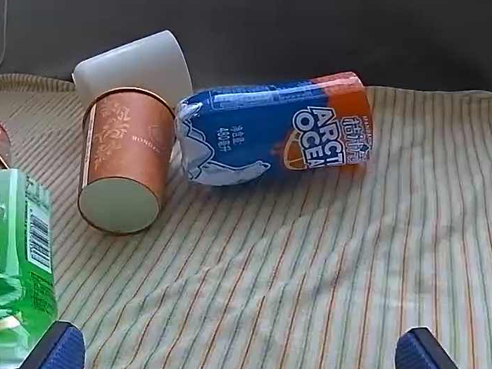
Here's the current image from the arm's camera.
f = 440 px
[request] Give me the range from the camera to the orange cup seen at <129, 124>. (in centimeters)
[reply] 26.8 cm
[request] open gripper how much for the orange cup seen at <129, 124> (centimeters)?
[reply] 5.3 cm
